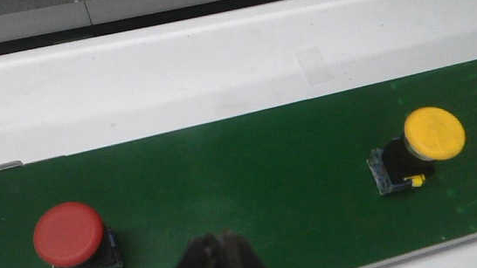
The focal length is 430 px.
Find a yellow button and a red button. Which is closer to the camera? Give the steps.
Yellow button: at (434, 133), depth ≈ 28.7 cm
Red button: at (69, 230), depth ≈ 26.0 cm
Compare the depths: 26.0 < 28.7
Answer: red button
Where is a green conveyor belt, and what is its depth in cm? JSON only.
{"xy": [279, 176], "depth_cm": 34.0}
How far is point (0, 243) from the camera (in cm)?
31.2
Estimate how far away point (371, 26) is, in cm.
49.4
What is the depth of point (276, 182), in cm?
33.9
